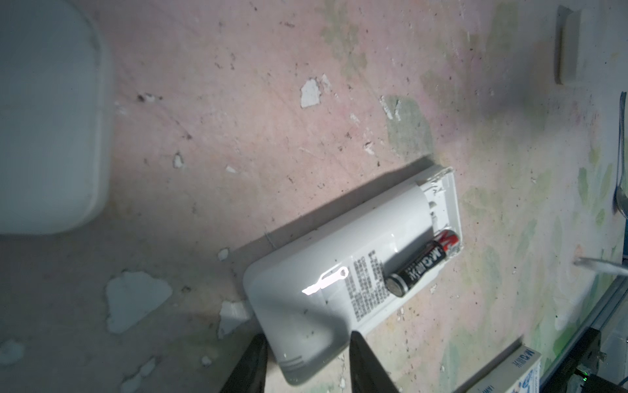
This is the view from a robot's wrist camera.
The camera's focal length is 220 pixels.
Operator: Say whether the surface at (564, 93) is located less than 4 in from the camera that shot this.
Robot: no
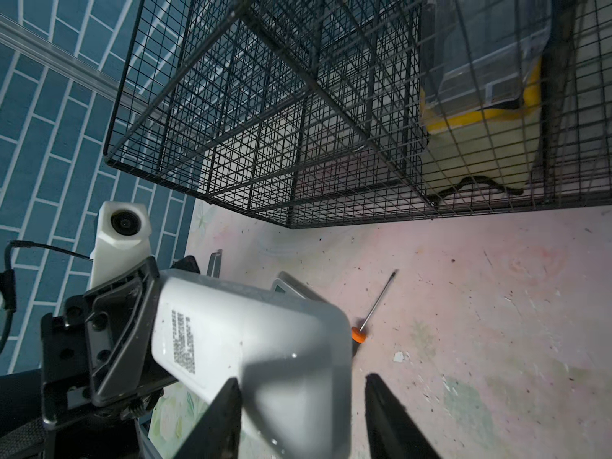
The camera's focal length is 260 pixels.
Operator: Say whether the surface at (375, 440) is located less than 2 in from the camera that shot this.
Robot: no
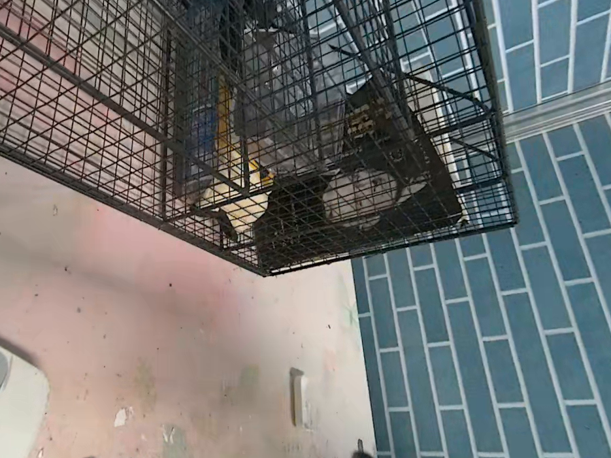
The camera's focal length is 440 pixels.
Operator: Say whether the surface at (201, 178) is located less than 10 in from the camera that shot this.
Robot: no
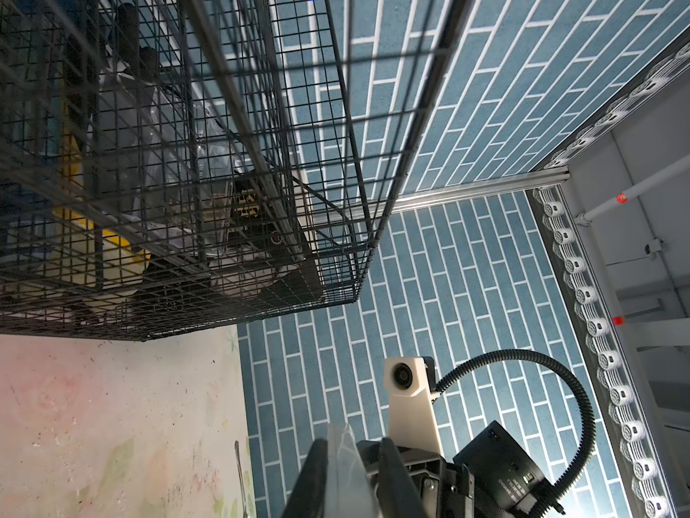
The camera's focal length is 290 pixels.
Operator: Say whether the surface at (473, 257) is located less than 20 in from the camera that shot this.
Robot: no
